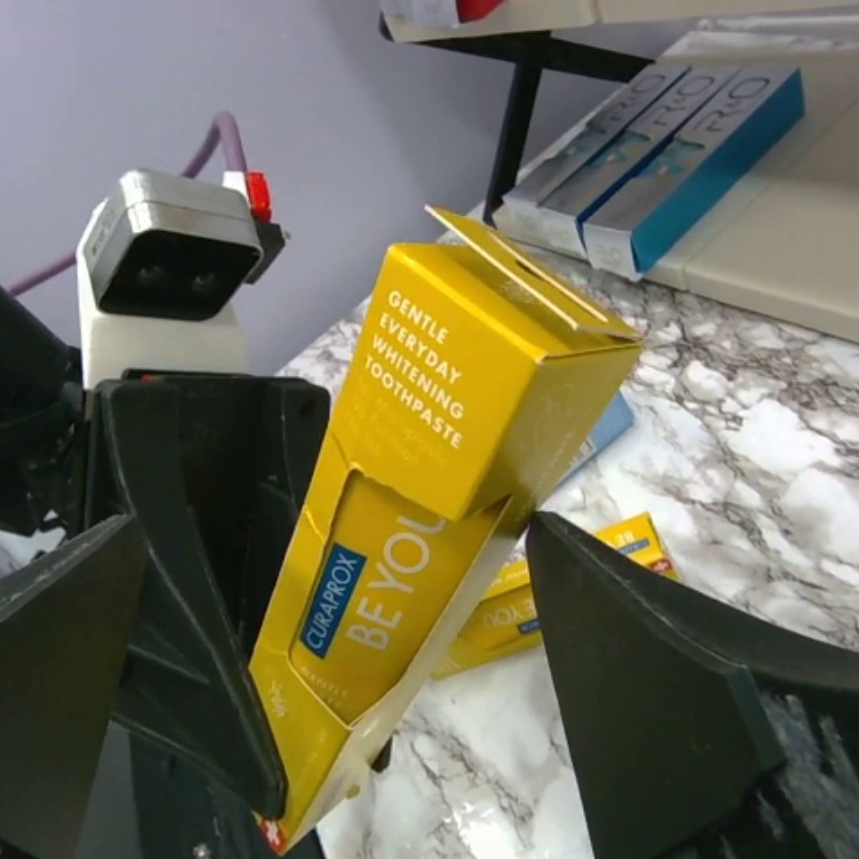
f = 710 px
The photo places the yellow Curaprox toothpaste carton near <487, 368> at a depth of 0.105 meters.
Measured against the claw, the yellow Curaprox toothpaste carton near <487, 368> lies right.
